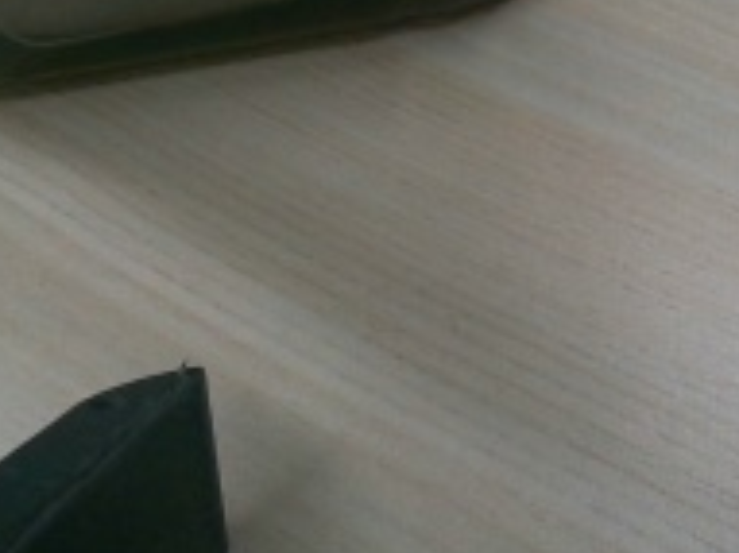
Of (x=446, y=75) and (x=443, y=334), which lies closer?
(x=443, y=334)

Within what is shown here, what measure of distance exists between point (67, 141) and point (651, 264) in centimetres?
8.9

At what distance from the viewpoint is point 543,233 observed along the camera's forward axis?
11.6 centimetres

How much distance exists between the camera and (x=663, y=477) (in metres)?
0.094

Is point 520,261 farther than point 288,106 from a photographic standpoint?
No

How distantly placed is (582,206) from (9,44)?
8.4 centimetres

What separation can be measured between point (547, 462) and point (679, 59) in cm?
7.0

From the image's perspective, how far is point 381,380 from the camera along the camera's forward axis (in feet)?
0.355

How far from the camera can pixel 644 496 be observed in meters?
0.094

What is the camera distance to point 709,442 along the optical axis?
9.5 centimetres

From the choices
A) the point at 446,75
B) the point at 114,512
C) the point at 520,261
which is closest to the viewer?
the point at 114,512

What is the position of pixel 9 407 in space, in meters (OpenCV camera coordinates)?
(-0.044, 0.017, 0.116)

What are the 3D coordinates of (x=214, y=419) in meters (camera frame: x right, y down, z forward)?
(-0.018, 0.018, 0.108)

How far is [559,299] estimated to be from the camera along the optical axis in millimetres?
110

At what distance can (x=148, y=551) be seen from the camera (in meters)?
0.071

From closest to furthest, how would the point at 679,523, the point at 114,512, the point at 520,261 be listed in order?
1. the point at 114,512
2. the point at 679,523
3. the point at 520,261

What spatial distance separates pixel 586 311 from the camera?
0.354 ft

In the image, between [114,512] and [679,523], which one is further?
[679,523]

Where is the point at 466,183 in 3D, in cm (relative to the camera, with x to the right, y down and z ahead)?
(1.4, -1.3, 12.2)

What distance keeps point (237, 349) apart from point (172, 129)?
1.60 inches

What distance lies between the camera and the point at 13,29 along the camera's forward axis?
0.130 metres
